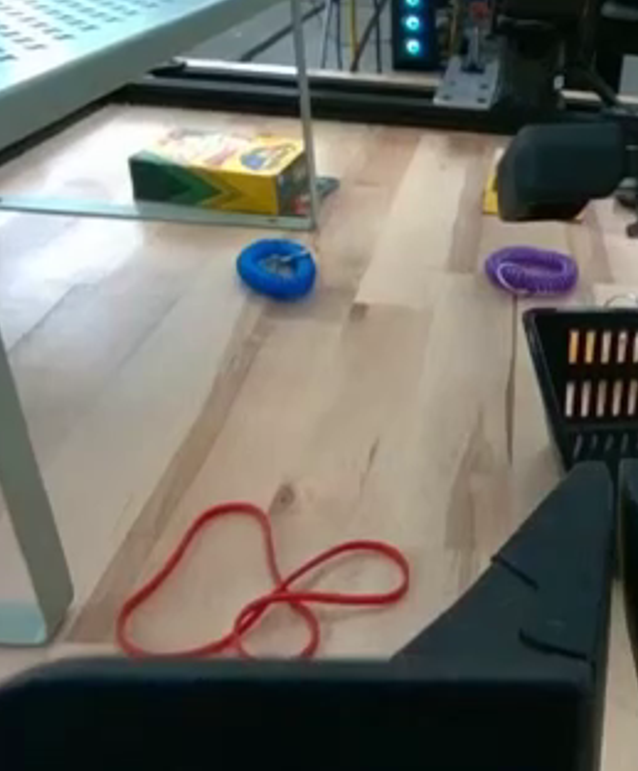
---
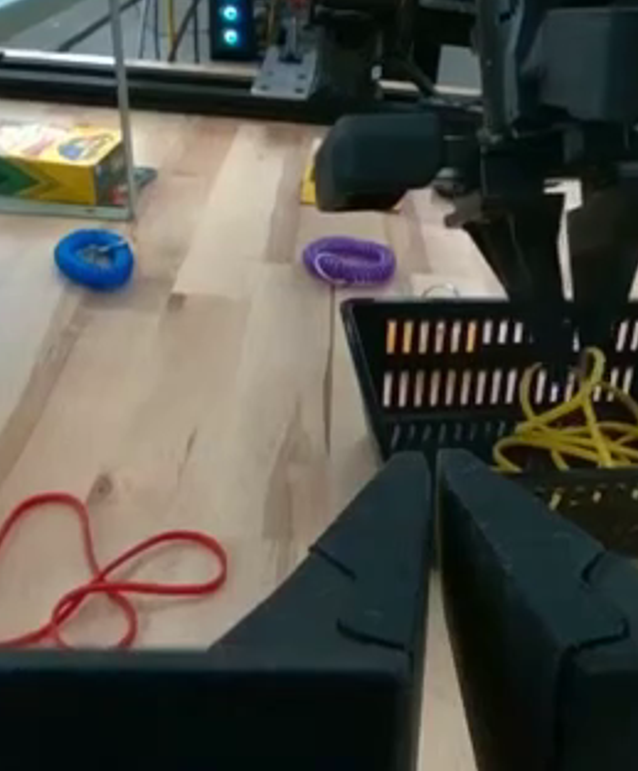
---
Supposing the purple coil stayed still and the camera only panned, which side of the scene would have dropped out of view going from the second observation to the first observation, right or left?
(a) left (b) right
(b)
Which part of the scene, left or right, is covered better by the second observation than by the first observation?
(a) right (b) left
(a)
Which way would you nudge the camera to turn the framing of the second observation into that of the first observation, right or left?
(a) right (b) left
(b)
